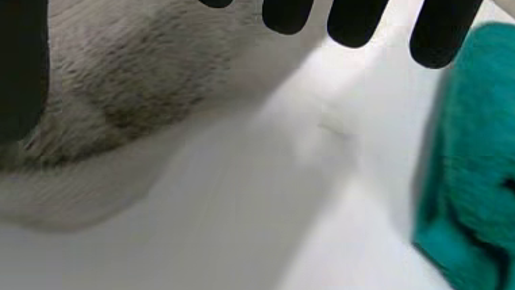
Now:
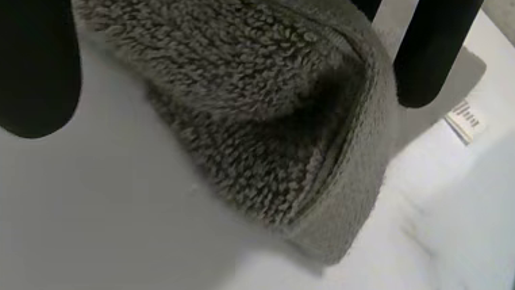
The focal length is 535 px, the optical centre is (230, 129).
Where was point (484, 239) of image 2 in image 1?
[392, 114]
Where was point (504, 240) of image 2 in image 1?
[411, 111]
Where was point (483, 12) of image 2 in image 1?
out of view
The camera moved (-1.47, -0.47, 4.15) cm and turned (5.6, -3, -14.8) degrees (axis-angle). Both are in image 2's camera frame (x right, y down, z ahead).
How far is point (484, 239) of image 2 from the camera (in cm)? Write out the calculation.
Same point in image 1: (392, 114)
Lens distortion: small
Without the rotation = (392, 114) rotated by (-5.6, 3, 14.8) degrees = (415, 213)
Disparity in x = 415 - 484 = -69 px
Pixels from centre = 415 - 230 = 185 px
Depth = (focal length × move right - pixels from centre × move ahead) / disparity = (535 × (-1.47) - 185 × 4.15) / (-69) = (-786.45 - 767.75) / (-69) = -1554.2 / (-69) = 22.5 cm
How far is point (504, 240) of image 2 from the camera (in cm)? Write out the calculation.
Same point in image 1: (411, 111)
Lens distortion: small
Without the rotation = (411, 111) rotated by (-5.6, 3, 14.8) degrees = (435, 215)
Disparity in x = 435 - 504 = -69 px
Pixels from centre = 435 - 230 = 205 px
Depth = (focal length × move right - pixels from centre × move ahead) / disparity = (535 × (-1.47) - 205 × 4.15) / (-69) = (-786.45 - 850.75) / (-69) = -1637.2 / (-69) = 23.7 cm
